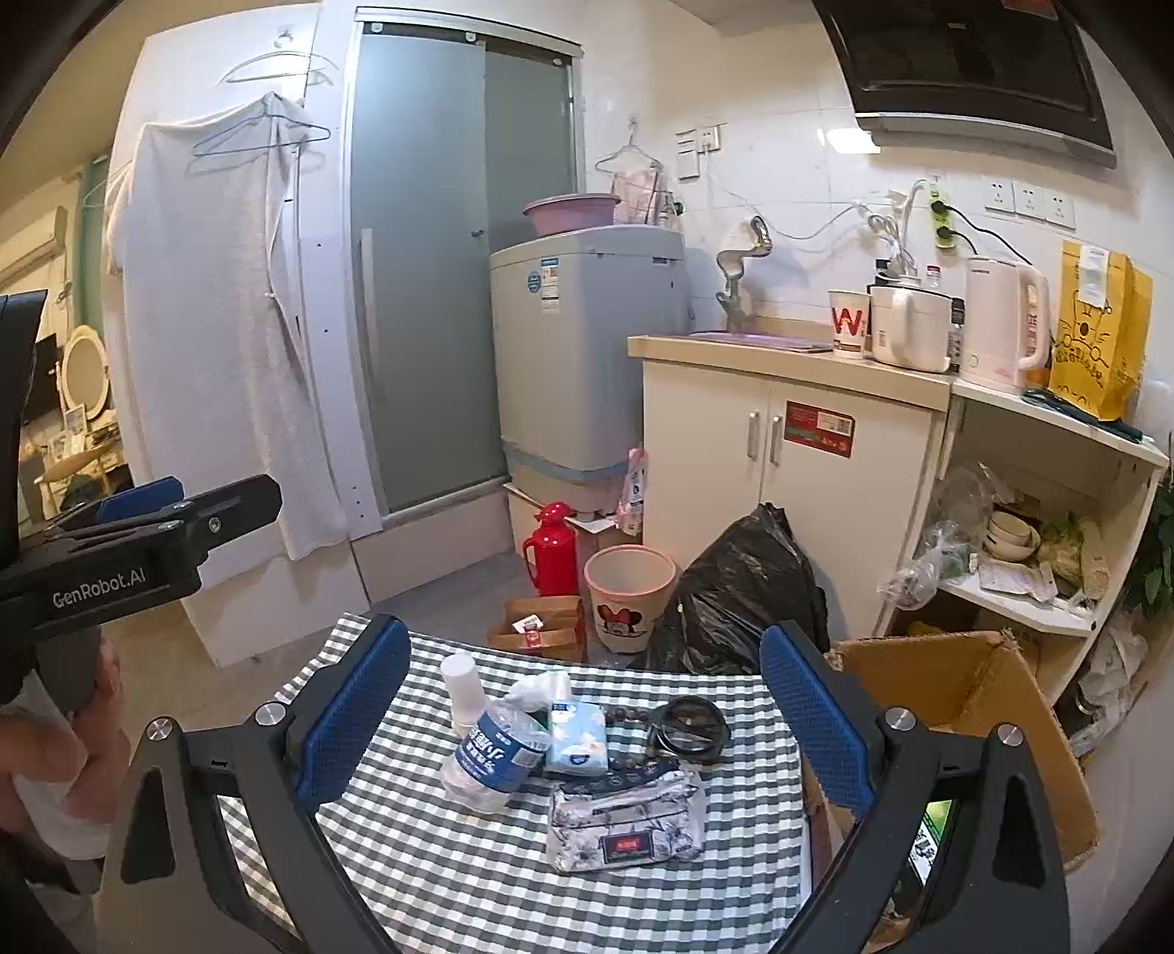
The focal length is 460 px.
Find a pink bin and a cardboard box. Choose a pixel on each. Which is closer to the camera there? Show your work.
Pink bin: at (580, 210), depth ≈ 115.7 cm
Cardboard box: at (560, 637), depth ≈ 91.8 cm
Compare the depths: 91.8 < 115.7
Closer to the camera: cardboard box
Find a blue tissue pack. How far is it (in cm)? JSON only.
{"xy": [577, 750], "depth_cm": 34.7}
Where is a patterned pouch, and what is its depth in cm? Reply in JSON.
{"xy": [637, 816], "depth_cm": 28.0}
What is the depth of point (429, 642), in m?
0.52
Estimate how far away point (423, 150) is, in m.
1.05
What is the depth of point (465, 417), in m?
1.45
